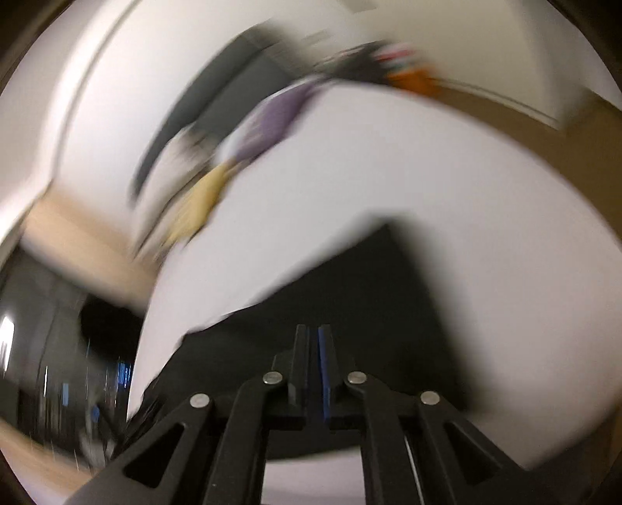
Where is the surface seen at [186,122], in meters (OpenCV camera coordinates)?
(-0.992, -1.192, 1.485)

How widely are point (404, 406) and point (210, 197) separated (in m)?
0.902

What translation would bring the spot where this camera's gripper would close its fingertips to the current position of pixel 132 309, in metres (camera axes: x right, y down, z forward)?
(-1.598, 0.329, 1.586)

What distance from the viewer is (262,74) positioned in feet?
3.836

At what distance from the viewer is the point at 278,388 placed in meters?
0.078

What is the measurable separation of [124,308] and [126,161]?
1.437 meters

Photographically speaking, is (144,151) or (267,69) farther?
(144,151)

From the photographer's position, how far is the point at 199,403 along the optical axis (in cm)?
6.5

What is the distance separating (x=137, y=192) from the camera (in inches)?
74.52

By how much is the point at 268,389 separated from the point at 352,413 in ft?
0.097

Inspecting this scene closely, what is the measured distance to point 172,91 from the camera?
1366 millimetres

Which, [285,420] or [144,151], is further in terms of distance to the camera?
[144,151]

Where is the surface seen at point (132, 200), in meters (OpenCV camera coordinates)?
(-1.903, -0.742, 1.982)

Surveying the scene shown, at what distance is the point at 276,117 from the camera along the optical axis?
2.093 ft

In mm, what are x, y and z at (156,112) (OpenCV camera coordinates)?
(-1355, -1395, 1453)

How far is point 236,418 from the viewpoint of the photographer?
0.197ft

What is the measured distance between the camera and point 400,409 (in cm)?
6.7

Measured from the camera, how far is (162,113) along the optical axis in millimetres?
1480

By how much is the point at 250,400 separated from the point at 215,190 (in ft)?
2.930

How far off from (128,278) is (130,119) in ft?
5.364

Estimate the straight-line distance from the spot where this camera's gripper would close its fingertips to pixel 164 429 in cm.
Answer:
9.1

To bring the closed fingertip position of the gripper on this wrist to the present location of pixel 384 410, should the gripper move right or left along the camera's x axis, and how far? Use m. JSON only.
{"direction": "right", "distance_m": 0.023}

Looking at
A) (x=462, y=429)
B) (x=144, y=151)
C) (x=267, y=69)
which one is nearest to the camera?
(x=462, y=429)

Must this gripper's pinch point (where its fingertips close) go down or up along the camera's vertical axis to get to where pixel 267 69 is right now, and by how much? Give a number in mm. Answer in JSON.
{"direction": "up", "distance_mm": 1350}

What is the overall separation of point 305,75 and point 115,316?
2.362 meters

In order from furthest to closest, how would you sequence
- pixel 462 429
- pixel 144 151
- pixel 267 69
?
pixel 144 151 → pixel 267 69 → pixel 462 429
